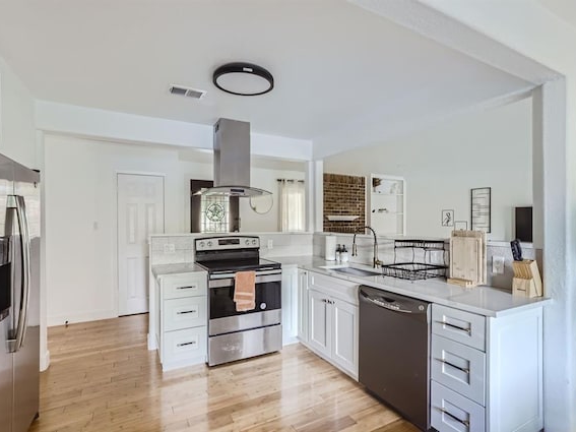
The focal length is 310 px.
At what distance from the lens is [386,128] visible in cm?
306

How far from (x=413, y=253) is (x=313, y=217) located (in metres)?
1.62

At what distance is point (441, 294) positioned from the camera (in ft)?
6.32

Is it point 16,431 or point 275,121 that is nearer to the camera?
point 16,431

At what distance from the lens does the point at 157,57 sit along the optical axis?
1.96 meters

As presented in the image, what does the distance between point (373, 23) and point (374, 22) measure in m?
0.01

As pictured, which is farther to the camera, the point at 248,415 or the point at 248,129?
the point at 248,129

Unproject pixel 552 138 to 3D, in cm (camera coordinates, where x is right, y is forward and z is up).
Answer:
(156, 188, 46)

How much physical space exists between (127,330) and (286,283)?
210 cm

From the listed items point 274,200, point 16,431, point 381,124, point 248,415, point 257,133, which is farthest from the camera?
point 274,200

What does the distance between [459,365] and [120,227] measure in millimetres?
4211

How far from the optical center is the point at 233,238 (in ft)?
11.5

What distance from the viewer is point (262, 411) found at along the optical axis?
7.14 feet

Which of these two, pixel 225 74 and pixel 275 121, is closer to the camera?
pixel 225 74

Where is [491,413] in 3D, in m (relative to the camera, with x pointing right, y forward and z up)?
(1.03, 1.61, -1.00)

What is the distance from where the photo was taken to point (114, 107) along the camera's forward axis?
2810 millimetres

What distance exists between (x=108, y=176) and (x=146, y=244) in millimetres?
1069

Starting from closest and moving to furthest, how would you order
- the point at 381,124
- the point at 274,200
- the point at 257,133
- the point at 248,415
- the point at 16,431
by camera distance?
the point at 16,431 → the point at 248,415 → the point at 381,124 → the point at 257,133 → the point at 274,200

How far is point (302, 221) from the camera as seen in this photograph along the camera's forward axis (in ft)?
21.8

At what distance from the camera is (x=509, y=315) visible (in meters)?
1.68

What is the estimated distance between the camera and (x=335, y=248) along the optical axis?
366 centimetres

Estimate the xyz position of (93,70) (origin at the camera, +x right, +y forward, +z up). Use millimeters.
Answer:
(-1337, 2122, 999)

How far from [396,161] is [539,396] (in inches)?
174
